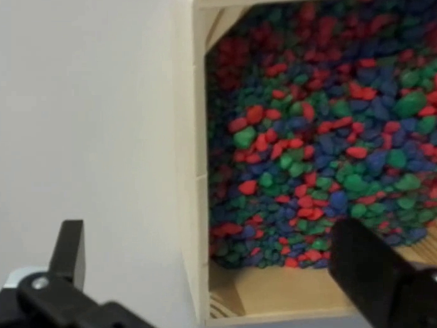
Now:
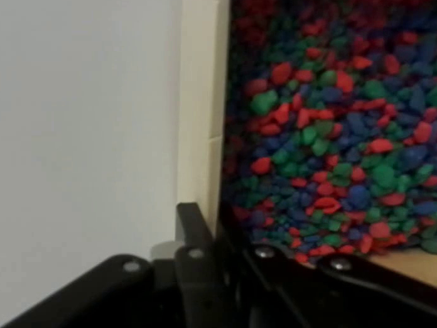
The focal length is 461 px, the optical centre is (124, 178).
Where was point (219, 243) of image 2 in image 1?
on the gripper
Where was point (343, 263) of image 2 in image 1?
on the gripper
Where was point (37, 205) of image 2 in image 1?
[127, 179]
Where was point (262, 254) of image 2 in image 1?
on the gripper
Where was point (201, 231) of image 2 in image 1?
on the gripper
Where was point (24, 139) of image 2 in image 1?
[115, 121]
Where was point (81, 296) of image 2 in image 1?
on the gripper
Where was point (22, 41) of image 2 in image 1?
[113, 30]
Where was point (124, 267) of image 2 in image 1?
on the gripper
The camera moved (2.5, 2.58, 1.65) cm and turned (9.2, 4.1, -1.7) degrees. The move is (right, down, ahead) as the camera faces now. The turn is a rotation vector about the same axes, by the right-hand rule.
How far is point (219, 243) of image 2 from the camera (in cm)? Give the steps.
Match in image 1: it moves with the camera, so can't triangulate
Estimated depth: about 15.7 cm
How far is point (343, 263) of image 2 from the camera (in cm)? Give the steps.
Match in image 1: it moves with the camera, so can't triangulate
Estimated depth: about 12.1 cm
